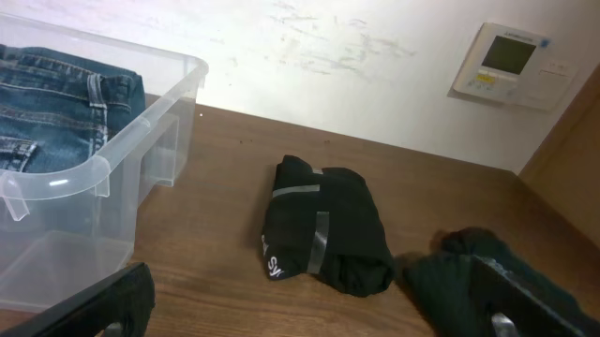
Still short of the black garment @ 357,266 after the jaws advance 20 centimetres straight ahead? Answer in JSON. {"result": false}
Still short of the container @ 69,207 after the jaws advance 4 centimetres straight ahead? Answer in JSON. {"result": true}
Tell me the sideways distance I'd have to cover to line up with the black garment @ 357,266. Give it in centimeters. Roughly is fine. Answer in JSON. Count right as positive. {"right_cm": 6}
Need the left-right offset of the container wrt the fingertips. Give it in centimeters. Roughly is fine. Answer in JSON. Positive means right. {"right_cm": -14}
